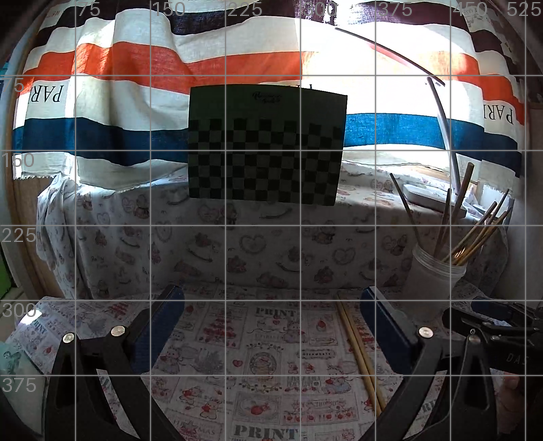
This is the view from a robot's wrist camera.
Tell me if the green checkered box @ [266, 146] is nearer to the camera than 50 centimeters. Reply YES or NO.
YES
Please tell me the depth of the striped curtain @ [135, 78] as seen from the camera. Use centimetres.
19.2 centimeters
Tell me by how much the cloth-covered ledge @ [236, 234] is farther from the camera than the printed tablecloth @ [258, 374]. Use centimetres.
10.1 centimeters
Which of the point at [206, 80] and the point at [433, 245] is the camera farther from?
the point at [433, 245]
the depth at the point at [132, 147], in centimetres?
24.9 centimeters
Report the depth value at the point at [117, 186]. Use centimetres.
25.1 centimeters
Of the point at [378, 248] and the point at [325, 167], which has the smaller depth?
the point at [325, 167]
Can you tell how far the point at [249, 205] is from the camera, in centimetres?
25.9 centimeters
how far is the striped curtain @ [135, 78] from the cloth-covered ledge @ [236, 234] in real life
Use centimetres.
27.8 centimeters
